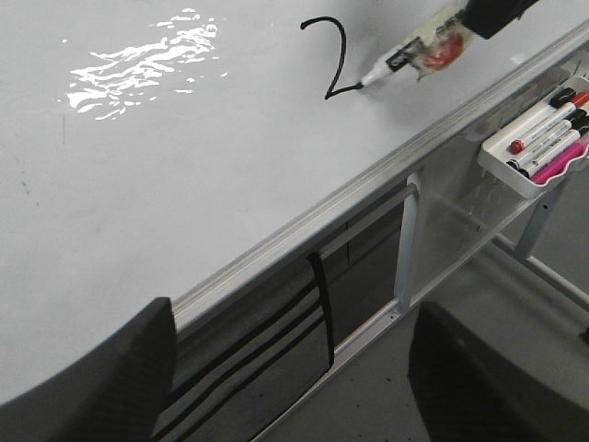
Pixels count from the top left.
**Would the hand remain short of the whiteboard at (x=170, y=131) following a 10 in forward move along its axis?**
no

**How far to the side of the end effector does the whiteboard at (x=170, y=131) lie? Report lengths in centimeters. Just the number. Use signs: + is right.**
-7.3

